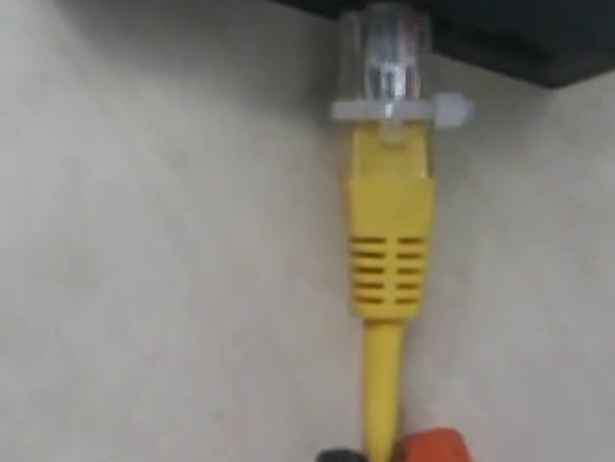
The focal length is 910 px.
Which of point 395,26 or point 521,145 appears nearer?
point 395,26

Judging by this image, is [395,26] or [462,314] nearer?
[395,26]

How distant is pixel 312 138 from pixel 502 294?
0.037 metres

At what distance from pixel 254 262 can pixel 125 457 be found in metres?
0.033

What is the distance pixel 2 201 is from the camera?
0.127 metres

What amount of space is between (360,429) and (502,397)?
0.074 feet

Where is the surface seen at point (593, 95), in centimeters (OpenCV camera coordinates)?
(4.4, -2.1, 13.9)

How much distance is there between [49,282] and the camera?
0.128 meters

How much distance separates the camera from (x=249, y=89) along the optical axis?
0.432 ft

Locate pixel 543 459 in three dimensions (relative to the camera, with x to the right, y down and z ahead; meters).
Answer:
(0.036, 0.035, 0.137)

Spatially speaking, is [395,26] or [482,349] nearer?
[395,26]

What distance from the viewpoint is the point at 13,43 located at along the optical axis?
0.419 ft

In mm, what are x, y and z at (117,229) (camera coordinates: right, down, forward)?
(-26, 0, 129)

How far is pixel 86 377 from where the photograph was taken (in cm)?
12.8

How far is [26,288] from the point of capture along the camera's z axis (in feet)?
0.418

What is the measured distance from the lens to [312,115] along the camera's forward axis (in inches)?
5.23

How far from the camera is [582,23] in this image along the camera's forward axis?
113mm

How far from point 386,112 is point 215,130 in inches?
1.22

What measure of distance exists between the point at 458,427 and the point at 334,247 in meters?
0.033

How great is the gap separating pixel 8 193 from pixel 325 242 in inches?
1.71

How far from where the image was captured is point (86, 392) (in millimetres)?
128
